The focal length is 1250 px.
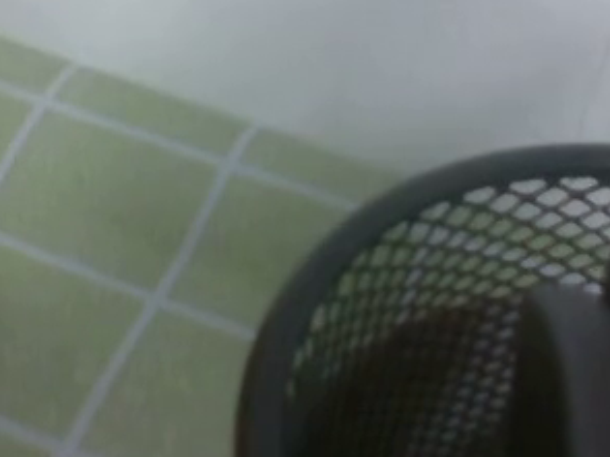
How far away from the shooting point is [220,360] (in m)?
0.288

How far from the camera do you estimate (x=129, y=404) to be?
10.86 inches

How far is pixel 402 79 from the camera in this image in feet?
1.151

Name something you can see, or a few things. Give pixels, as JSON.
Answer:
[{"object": "cup", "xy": [400, 253]}]

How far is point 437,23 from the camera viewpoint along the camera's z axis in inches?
13.20

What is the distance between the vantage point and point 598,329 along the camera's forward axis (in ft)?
0.360
